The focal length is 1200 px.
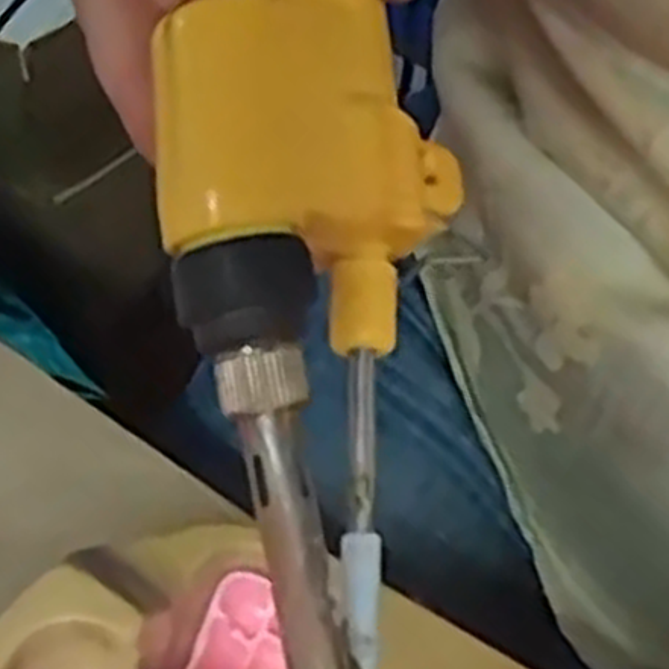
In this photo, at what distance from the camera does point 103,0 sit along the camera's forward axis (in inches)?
7.41

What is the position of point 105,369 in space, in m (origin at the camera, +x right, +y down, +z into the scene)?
(-0.162, 0.024, 0.854)

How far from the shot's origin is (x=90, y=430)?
11.83 inches

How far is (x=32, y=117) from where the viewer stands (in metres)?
0.71

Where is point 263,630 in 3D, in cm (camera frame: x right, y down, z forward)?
(-1.4, 5.7, 24.4)

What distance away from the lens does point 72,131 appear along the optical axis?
2.387 ft

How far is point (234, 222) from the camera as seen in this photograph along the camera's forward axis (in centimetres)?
16.0

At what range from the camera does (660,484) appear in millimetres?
305

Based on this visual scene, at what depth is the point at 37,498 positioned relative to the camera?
0.950 feet

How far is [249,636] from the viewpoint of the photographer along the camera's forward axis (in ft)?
0.80

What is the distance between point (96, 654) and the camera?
21.5 centimetres
